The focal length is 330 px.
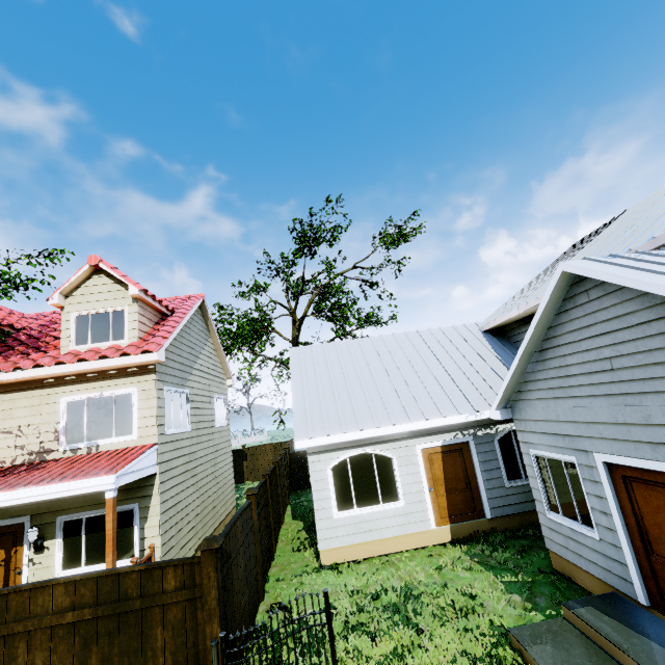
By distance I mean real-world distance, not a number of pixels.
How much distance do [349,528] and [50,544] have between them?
7572mm

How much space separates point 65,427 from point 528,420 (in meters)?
11.7

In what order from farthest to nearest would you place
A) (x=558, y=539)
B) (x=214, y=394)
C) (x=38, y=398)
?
(x=214, y=394), (x=38, y=398), (x=558, y=539)

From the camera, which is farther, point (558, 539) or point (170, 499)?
point (170, 499)

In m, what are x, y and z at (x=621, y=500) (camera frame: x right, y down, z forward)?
(4.64, 2.69, 5.33)

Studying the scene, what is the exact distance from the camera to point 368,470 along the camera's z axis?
955cm

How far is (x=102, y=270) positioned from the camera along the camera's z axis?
10.0m

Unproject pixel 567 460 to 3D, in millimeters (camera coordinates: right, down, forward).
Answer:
(4498, 2453, 6355)

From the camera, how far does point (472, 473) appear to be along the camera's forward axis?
9.67 m

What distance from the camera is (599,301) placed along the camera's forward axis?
17.2ft

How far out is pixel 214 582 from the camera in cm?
487

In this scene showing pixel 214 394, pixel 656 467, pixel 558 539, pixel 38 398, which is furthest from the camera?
pixel 214 394

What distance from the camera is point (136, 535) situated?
8453 mm

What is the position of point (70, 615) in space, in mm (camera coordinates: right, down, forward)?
(-3726, 4022, 4723)

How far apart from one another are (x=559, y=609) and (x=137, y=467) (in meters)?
9.08

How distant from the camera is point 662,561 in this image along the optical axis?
4.83 m

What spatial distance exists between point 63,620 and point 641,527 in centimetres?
860

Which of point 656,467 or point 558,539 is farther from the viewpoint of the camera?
point 558,539

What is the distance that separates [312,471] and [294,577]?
8.47ft

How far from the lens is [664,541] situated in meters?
4.77

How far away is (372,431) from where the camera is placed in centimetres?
928

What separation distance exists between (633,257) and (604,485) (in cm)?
377

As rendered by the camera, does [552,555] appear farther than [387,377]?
No
